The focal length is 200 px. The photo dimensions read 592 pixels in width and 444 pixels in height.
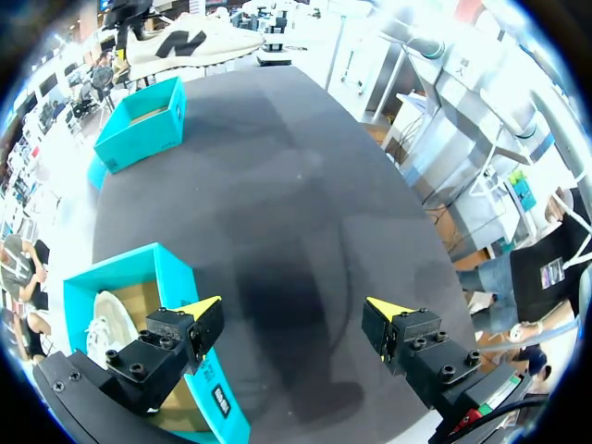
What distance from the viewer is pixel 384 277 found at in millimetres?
398

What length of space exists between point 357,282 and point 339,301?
56 millimetres

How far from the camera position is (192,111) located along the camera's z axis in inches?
23.81

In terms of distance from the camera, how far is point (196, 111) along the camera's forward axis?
0.605 metres

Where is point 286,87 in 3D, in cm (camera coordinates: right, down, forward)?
(-3.8, -64.6, 74.2)

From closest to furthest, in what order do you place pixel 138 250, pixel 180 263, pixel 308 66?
pixel 138 250 → pixel 180 263 → pixel 308 66

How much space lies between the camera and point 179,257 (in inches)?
14.42

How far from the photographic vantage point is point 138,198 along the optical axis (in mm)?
414

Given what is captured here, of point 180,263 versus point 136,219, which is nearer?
point 180,263

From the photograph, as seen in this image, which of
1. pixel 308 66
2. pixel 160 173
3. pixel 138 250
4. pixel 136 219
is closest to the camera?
pixel 138 250

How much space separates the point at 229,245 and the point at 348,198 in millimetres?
306

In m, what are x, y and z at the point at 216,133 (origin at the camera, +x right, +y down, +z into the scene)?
(-0.249, -0.299, 0.545)

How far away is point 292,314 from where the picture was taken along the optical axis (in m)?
0.347

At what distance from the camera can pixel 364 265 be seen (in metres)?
0.407

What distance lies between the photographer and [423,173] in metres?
0.724

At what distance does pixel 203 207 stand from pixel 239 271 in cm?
17.8

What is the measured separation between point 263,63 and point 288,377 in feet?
12.100

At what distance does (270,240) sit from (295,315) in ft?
0.537

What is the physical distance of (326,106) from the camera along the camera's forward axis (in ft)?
2.249

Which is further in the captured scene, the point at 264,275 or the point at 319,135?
the point at 319,135

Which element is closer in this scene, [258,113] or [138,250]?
[138,250]

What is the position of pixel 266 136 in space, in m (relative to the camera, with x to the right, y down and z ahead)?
(-0.085, -0.278, 0.556)

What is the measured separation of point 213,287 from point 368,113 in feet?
8.203
